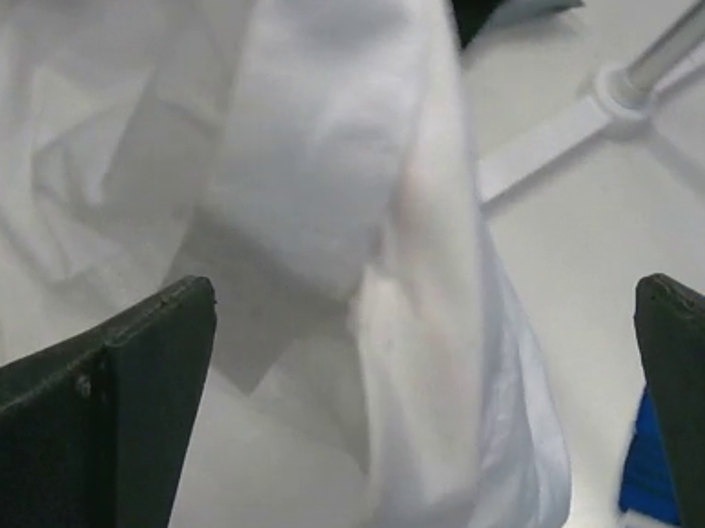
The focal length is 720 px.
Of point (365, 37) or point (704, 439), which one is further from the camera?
point (365, 37)

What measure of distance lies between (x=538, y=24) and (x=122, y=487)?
0.548 metres

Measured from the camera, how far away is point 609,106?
0.523m

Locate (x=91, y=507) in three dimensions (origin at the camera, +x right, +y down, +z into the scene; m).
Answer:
(-0.034, 0.032, 0.101)

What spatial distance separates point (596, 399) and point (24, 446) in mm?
436

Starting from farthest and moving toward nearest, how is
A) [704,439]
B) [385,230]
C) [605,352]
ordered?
[605,352]
[385,230]
[704,439]

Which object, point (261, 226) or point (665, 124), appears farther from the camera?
point (665, 124)

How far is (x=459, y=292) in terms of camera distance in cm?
18.2

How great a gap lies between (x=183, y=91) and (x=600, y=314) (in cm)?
32.2

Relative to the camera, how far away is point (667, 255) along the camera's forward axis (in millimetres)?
516

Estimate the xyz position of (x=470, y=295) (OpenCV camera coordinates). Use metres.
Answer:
(0.030, 0.008, 0.181)

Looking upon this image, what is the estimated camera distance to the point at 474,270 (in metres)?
0.181

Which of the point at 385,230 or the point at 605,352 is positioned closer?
the point at 385,230

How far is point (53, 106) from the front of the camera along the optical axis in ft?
1.405

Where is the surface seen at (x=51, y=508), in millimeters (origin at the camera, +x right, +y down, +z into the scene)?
(-36, 29, 91)

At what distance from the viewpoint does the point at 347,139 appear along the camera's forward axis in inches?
6.43

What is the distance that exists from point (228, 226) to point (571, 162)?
0.411m

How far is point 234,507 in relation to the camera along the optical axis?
40.5cm

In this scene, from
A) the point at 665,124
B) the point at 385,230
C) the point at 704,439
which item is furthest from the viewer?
the point at 665,124

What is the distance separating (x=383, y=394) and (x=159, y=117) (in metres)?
0.191

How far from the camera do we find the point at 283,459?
1.373 feet

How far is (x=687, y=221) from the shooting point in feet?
1.743

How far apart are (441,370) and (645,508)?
328 mm
